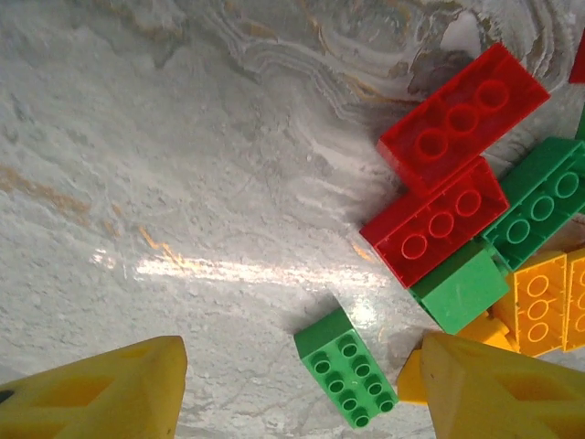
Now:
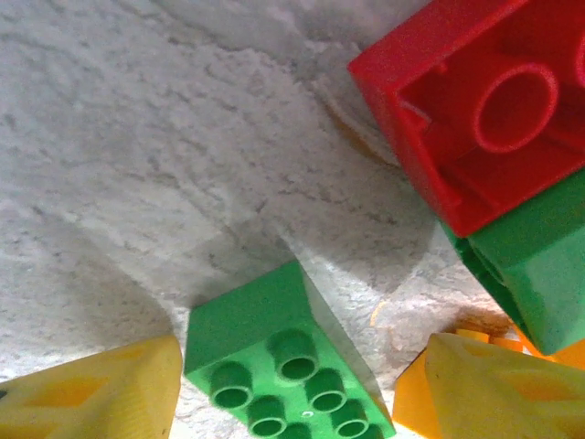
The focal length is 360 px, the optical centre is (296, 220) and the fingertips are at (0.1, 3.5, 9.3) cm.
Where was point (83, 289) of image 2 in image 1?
[249, 327]
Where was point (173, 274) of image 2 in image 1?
[288, 317]
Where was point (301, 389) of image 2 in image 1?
[350, 365]
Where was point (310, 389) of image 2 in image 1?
[354, 364]
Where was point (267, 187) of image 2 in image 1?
[329, 276]
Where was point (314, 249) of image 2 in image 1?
[349, 302]
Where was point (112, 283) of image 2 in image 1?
[262, 323]
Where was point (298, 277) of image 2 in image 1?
[342, 315]
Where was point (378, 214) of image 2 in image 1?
[376, 284]
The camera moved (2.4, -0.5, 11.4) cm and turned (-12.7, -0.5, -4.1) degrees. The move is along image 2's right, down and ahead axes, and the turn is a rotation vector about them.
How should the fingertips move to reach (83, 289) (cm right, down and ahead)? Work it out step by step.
Same point in image 1: (249, 327)
Lens distortion: small
With the camera's turn undone = (249, 327) rotated by (12.7, 0.5, 4.1) degrees = (249, 241)
Disparity in x = 249 − 83 = 166 px
Pixels from centre = 249 − 296 = -47 px
Depth = (focal length × move right − pixels from centre × move ahead) ÷ disparity = (360 × 2.4 − (-47) × 11.4) ÷ 166 = (864 − (-535.8)) ÷ 166 = 1399.8 ÷ 166 = 8.4 cm
Right of the camera = (x − centre x) × depth ÷ focal length = (83 − 296) × 8.4 ÷ 360 = -5.0 cm
Down from the camera = (y − centre y) × depth ÷ focal length = (289 − 220) × 8.4 ÷ 360 = 1.6 cm
Offset = (right, down, depth) − fingertips = (-5.0, 1.6, 8.4) − (0.1, 3.5, 9.3) = (-5.1, -1.9, -0.9) cm
Between the fingers? no
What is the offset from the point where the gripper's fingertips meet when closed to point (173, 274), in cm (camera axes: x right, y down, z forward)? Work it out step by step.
Same point in image 1: (288, 317)
Lens distortion: small
With the camera's turn undone = (288, 317) rotated by (12.7, 0.5, 4.1) degrees = (287, 234)
Disparity in x = 287 − 173 = 114 px
Pixels from centre = 287 − 296 = -9 px
Depth = (focal length × move right − pixels from centre × move ahead) ÷ disparity = (360 × 2.4 − (-9) × 11.4) ÷ 114 = (864 − (-102.6)) ÷ 114 = 966.6 ÷ 114 = 8.5 cm
Right of the camera = (x − centre x) × depth ÷ focal length = (173 − 296) × 8.5 ÷ 360 = -2.9 cm
Down from the camera = (y − centre y) × depth ÷ focal length = (274 − 220) × 8.5 ÷ 360 = 1.3 cm
Offset = (right, down, depth) − fingertips = (-2.9, 1.3, 8.5) − (0.1, 3.5, 9.3) = (-3.0, -2.2, -0.8) cm
Between the fingers? no
